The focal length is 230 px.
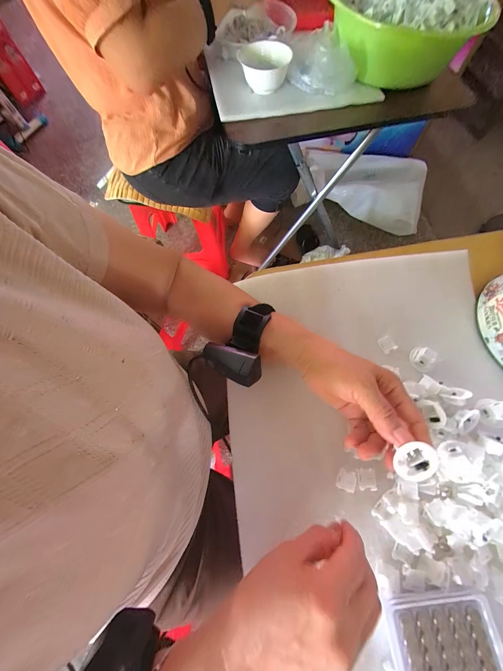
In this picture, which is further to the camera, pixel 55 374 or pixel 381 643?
pixel 381 643

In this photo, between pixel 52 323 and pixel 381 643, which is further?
pixel 381 643

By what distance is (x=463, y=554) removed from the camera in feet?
0.786

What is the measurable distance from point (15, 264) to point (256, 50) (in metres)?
0.721

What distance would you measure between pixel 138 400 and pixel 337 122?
759 mm

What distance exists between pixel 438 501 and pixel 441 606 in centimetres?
8.5

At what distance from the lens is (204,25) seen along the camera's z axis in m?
0.502

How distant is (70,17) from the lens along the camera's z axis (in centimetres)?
40.1

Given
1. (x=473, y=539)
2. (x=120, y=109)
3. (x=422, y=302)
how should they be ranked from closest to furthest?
(x=473, y=539), (x=422, y=302), (x=120, y=109)

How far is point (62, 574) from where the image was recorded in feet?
0.462

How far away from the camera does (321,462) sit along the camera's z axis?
0.915 ft

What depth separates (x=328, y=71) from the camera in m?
0.489

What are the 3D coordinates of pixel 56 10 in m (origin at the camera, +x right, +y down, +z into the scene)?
(-0.358, -0.595, 0.426)

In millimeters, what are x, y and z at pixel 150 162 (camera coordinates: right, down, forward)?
(-266, -457, 616)

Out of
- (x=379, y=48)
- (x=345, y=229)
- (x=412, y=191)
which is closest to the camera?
(x=379, y=48)

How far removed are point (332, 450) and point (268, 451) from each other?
78 mm

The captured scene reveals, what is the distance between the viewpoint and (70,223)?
0.644 ft

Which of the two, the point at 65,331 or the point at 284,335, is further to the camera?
the point at 284,335

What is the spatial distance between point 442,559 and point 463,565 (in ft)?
0.062

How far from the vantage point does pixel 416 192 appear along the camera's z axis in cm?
108.6

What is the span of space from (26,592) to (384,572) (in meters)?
0.296

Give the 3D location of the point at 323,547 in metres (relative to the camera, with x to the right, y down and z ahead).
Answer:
(0.059, 0.176, 0.193)

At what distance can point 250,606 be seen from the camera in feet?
0.559
